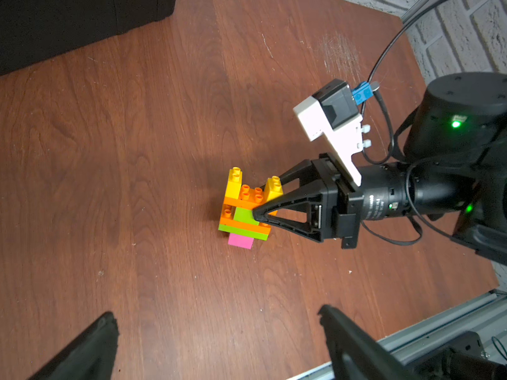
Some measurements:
end effector approach distance the small yellow lego brick seen at (x=234, y=181) = 6.9 inches.
the small yellow lego brick seen at (x=234, y=181) offset left or right of the jaws = Right 0.6 inches.
